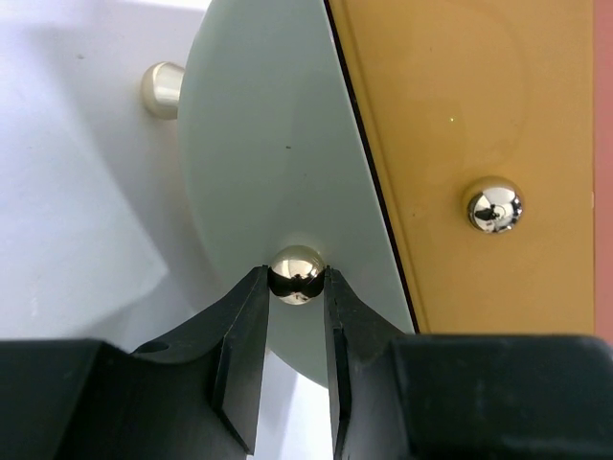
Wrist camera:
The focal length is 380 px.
Input: What is the distance between the camera and pixel column 439, row 409? Tell me briefly.
Output: The depth is 0.030 m.
Input: What is the distance between the camera and pixel column 162, row 269? Tell me briefly.
Output: The depth is 0.157 m.
Input: What is the distance between the camera and pixel column 96, row 154? Tell me briefly.
Output: The depth is 0.138 m.
Input: What is the distance between the camera and pixel column 526, row 253? Tell me briefly.
Output: The depth is 0.154 m.
Input: What is the distance between the camera and pixel column 25, row 47? Tell me briefly.
Output: The depth is 0.121 m.
Input: What is the distance between the camera and pixel column 54, row 290? Tell me briefly.
Output: The depth is 0.110 m.
